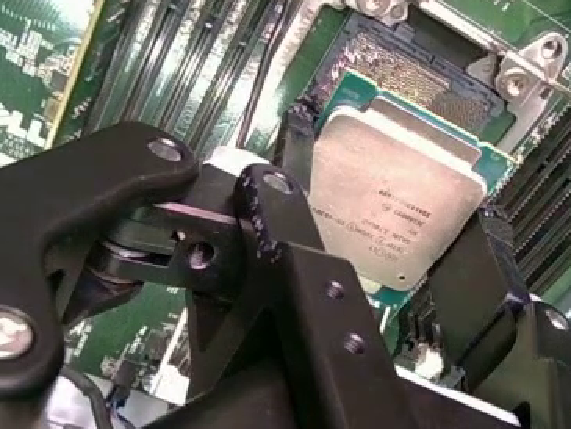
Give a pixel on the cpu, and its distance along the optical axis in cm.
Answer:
(391,174), 14.2 cm

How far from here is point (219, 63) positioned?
17.5 centimetres

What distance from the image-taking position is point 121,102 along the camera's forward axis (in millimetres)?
182

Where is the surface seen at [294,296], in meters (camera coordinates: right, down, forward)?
(0.001, 0.011, 0.083)

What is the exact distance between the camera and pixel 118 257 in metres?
0.10

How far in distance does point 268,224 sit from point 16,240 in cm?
3.7

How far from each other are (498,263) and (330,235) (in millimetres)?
41

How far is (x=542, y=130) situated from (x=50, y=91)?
14.5 cm

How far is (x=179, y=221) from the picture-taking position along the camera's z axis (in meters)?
0.10

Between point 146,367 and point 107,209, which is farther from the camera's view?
point 146,367

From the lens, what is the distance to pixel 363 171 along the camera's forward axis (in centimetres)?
14.2

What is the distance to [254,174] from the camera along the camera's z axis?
113 mm

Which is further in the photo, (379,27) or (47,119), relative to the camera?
(47,119)

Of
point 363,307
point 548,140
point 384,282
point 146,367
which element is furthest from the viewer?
point 146,367

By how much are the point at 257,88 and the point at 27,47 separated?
2.54 inches

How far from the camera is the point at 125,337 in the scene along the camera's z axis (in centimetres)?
23.7

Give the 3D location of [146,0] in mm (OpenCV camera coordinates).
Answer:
(-36, -56, 166)

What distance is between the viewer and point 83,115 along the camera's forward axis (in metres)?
0.17
